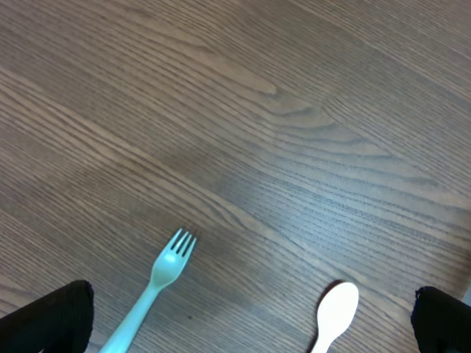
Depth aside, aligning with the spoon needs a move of 7.8 cm right and 16.6 cm down.
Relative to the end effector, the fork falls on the left.
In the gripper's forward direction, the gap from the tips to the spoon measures 15.3 cm.
